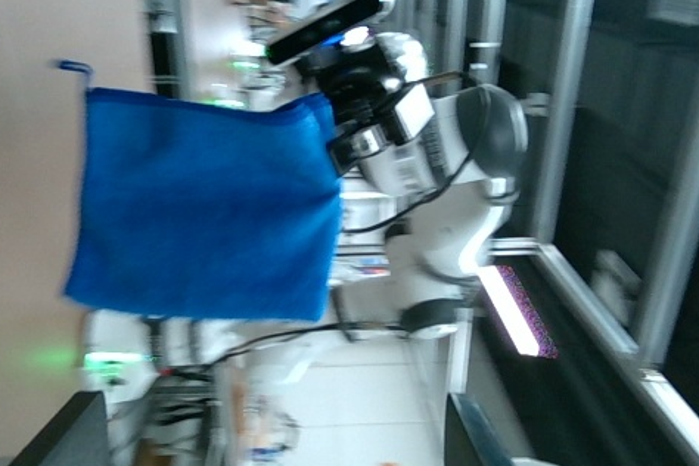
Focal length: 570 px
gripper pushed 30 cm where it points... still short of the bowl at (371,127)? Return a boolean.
No bowl in view, so I can't say.
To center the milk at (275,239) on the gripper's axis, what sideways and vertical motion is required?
I can't spot any milk.
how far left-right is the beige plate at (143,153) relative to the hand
This image doesn't seem to have a beige plate in it.
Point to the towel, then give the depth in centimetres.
(202,205), 36.9 cm
